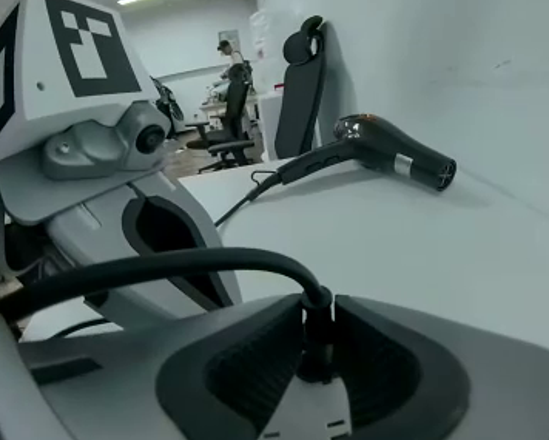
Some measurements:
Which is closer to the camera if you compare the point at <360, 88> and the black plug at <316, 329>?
That would be the black plug at <316, 329>.
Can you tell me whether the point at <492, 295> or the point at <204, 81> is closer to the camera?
Pretty sure it's the point at <492, 295>.
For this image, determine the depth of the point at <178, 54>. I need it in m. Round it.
Somewhere near 4.08 m.
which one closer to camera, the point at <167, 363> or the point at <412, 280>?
It looks like the point at <167, 363> is nearer.
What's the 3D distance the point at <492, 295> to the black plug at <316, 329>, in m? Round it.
The distance is about 0.15 m.
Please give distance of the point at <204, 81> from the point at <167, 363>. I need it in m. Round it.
Close to 5.44 m.
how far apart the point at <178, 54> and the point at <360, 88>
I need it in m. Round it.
I get 5.12 m.
